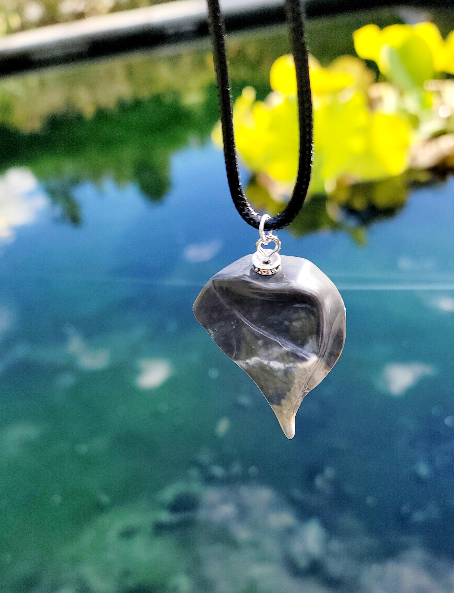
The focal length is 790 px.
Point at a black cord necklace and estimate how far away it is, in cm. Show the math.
Pixel: (272, 284)
Opposite edges: (287, 0), (287, 436)
Span in the image = 436 - 0 = 436 px
Physical span: about 7.2 cm
Depth = focal length * physical span / span in the image = 790 * 7.2 / 436 = 13.0 cm
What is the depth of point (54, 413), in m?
0.170
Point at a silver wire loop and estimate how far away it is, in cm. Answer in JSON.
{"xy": [266, 255], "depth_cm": 12.9}
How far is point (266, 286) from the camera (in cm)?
12.7
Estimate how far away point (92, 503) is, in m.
0.151
